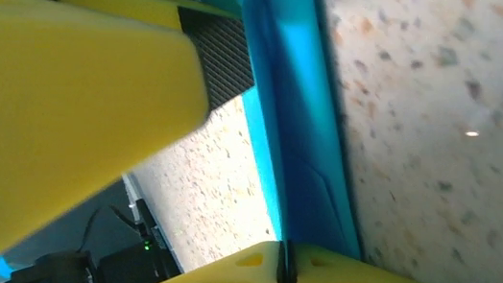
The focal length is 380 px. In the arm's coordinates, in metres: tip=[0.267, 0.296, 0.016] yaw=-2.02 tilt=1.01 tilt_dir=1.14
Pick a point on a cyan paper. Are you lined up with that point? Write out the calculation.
Cyan paper: pixel (294, 108)
Going straight down, the gripper lands at: (321, 243)
Offset right in the picture ≈ -0.005 m
Offset up in the picture ≈ 0.039 m
Picture right, in the arm's axes = (cos(yaw), sin(yaw)) = (cos(-2.02), sin(-2.02)) = (-0.434, -0.901)
Picture up, in the arm's axes = (-sin(yaw), cos(yaw)) = (0.901, -0.434)
Move = offset right × picture right + offset up × picture up = -0.005 × (-0.434, -0.901) + 0.039 × (0.901, -0.434) = (0.037, -0.012) m
New position = tip + move = (0.267, 0.296) + (0.037, -0.012) = (0.304, 0.284) m
Distance to move = √(0.037² + (-0.012)²) = 0.039 m
Lined up (within 0.02 m)? 0.039 ≥ 0.02, so no
